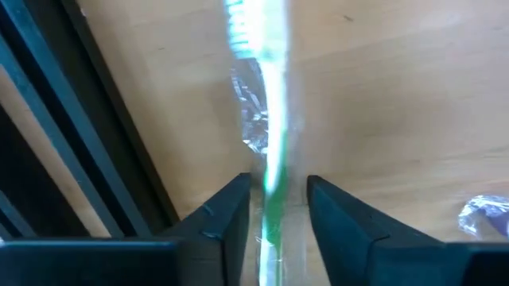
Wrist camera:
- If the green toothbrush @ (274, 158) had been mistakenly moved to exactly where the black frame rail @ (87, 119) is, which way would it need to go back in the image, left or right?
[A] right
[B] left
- [A] right
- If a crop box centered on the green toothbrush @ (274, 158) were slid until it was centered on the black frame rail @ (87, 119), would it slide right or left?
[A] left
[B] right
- [A] left
